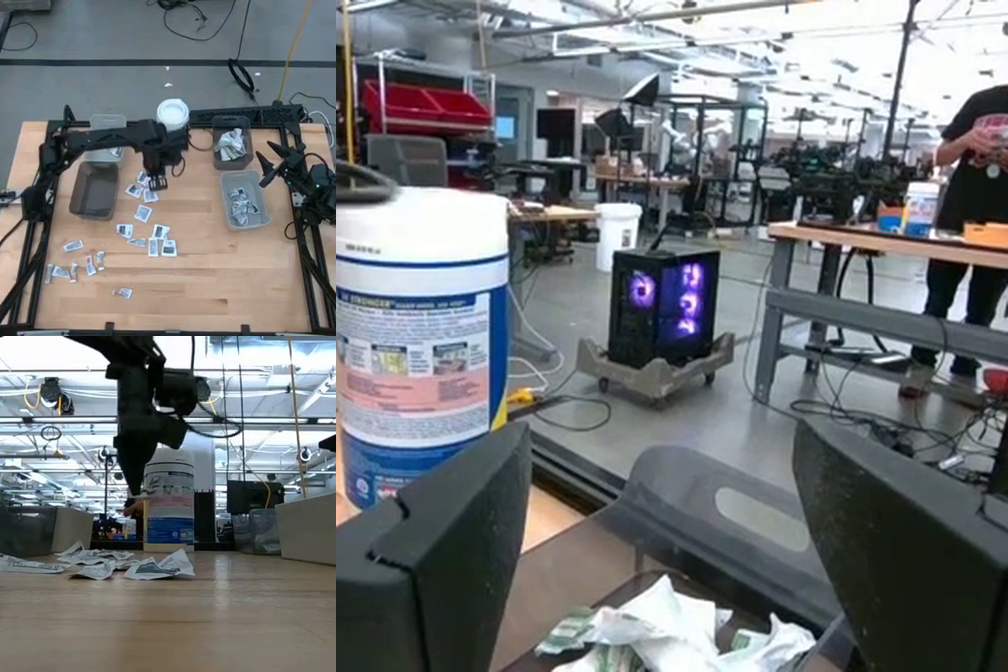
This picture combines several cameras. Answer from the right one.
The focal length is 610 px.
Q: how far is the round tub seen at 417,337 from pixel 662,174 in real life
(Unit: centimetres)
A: ~493.3 cm
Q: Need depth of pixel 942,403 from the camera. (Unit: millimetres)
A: ~3176 mm
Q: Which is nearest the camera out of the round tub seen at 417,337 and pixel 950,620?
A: pixel 950,620
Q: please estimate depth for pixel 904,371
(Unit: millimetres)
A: ~2924 mm
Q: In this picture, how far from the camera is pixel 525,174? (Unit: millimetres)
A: ~4680 mm
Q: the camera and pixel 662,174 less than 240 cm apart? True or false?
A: false
